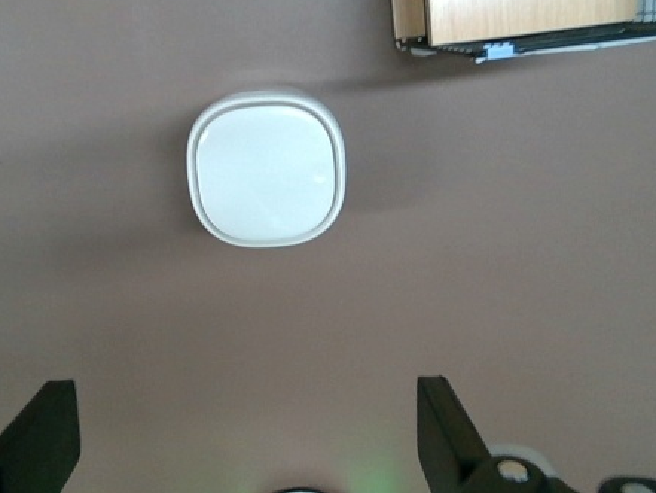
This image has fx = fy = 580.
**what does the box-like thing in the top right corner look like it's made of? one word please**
wood

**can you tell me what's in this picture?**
a white rounded-square lid or dish sits on a plain brownish surface, with dark gripper fingers at the bottom and part of a light wooden object in the top right corner.

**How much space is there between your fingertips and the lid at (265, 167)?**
0.329 metres

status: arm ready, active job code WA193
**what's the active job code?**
the active job code is WA193.

